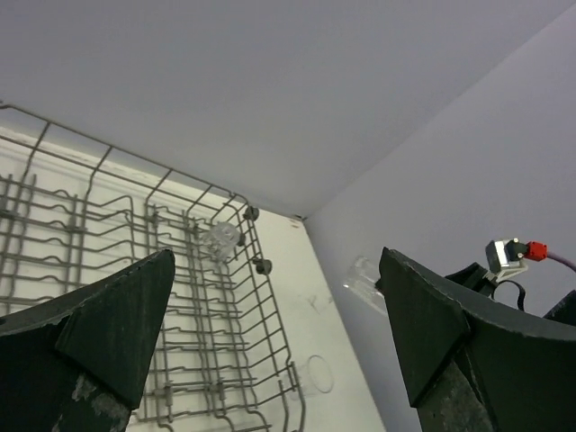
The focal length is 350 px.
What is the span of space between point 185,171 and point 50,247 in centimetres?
33.4

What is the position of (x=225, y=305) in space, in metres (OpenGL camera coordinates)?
(-0.121, -0.154, -0.624)

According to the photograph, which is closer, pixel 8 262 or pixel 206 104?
pixel 8 262

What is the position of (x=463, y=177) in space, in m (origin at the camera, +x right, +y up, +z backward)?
(0.394, 0.095, -0.812)

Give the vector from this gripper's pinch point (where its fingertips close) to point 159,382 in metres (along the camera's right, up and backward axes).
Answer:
(-0.169, -0.193, -0.312)

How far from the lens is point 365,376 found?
0.850 metres

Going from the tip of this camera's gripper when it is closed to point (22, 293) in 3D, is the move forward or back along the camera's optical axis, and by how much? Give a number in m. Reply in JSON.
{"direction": "forward", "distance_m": 0.260}

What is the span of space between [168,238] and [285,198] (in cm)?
39.8

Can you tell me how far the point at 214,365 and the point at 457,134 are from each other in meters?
0.737

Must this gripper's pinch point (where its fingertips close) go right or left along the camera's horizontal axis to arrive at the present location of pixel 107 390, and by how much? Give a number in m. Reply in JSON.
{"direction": "left", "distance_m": 0.044}

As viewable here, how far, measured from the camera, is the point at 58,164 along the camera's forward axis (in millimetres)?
548

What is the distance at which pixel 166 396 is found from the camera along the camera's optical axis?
1.491 feet

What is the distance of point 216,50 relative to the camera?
1.839 feet

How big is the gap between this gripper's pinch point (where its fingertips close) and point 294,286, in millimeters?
683

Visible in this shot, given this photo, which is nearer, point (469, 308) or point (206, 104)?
point (469, 308)

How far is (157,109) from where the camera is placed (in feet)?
2.001

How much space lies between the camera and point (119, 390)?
10.4cm

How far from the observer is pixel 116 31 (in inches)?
19.33

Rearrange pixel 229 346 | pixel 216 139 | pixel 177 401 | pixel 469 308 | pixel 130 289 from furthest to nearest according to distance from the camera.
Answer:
pixel 216 139
pixel 229 346
pixel 177 401
pixel 130 289
pixel 469 308

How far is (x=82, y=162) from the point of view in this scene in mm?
584

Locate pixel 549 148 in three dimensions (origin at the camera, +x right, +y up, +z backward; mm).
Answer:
(521, 142, -707)

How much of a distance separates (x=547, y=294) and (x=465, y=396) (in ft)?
2.420

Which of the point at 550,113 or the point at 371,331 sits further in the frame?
the point at 371,331

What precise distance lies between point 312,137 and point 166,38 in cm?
37.1

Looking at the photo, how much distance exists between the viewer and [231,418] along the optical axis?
1.657 feet

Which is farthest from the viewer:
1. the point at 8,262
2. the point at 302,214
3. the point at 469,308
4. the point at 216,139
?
the point at 302,214

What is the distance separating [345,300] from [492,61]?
671 mm
